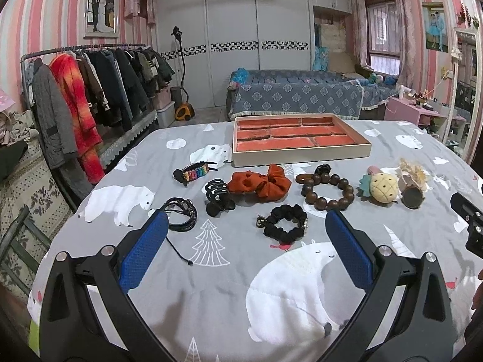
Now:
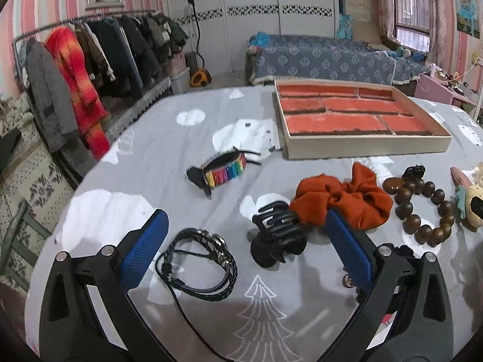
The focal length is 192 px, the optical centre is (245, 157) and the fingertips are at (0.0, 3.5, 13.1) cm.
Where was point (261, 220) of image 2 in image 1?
[209, 189]
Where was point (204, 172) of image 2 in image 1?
[183, 172]
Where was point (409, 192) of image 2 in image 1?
[312, 180]
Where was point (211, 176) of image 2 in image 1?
[187, 174]
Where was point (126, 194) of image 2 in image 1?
[134, 187]
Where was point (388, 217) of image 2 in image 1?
[287, 191]
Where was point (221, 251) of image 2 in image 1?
[190, 207]
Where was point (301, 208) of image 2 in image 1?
[231, 185]
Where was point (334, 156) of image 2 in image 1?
[265, 164]
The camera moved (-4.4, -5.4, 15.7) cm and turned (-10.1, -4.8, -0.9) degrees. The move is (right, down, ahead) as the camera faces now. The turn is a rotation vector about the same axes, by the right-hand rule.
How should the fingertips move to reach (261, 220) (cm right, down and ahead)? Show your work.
Match in image 1: (209, 189)
Lens distortion: small
Corrected for the turn = (209, 189) rotated by (10.1, 4.8, 0.9) degrees = (226, 154)
Disparity in y = 154 - 220 = -66 px
Pixels from centre = 154 - 157 = -3 px
Depth = (focal length * move down - pixels from centre * move ahead) / disparity = (192 * (-5.4) - (-3) * 15.7) / (-66) = (-1036.8 - (-47.1)) / (-66) = -989.7 / (-66) = 15.0 cm
Right of the camera: about 1.3 cm
Down from the camera: about 5.2 cm
Offset = (right, down, depth) - fingertips = (1.3, 5.2, 15.0) - (0.0, 3.5, 13.1) = (1.3, 1.7, 1.9) cm
If I closed now, would that point be between the fingertips? no
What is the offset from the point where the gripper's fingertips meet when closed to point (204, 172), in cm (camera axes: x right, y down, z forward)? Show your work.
Match in image 1: (183, 172)
Lens distortion: small
Corrected for the turn = (183, 172) rotated by (10.1, 4.8, 0.9) degrees = (200, 137)
Disparity in y = 137 - 172 = -35 px
Pixels from centre = 137 - 157 = -20 px
Depth = (focal length * move down - pixels from centre * move ahead) / disparity = (192 * (-5.4) - (-20) * 15.7) / (-35) = (-1036.8 - (-314)) / (-35) = -722.8 / (-35) = 20.7 cm
Right of the camera = (x - centre x) * depth / focal length = (204 - 245) * 20.7 / 192 = -4.4 cm
Down from the camera = (y - centre y) * depth / focal length = (172 - 157) * 20.7 / 192 = 1.6 cm
Offset = (right, down, depth) - fingertips = (-4.4, 1.6, 20.7) - (0.0, 3.5, 13.1) = (-4.4, -1.9, 7.6) cm
If I closed now, would that point be between the fingertips? no
